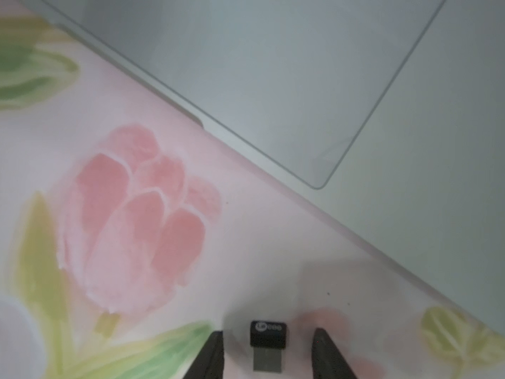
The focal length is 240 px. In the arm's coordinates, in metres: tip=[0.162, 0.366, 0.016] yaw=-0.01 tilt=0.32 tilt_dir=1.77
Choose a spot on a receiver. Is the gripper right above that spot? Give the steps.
Receiver: at (267, 334)
Spot straight below the gripper: (267, 344)
Error right in the image ≈ 0.000 m
Error up in the image ≈ 0.004 m
Image right, in the arm's axes = (cos(yaw), sin(yaw)) = (cos(-0.01), sin(-0.01)) = (1.000, -0.010)
Image up, in the arm's axes = (-sin(yaw), cos(yaw)) = (0.010, 1.000)
Move = error right × image right + error up × image up = 0.000 × (1.000, -0.010) + 0.004 × (0.010, 1.000) = (0.000, 0.004) m
Target = tip + move = (0.162, 0.366) + (0.000, 0.004) = (0.162, 0.370) m
Distance to move = √(0.000² + 0.004²) = 0.004 m
Lined up (within 0.02 m)? 0.004 < 0.02, so yes
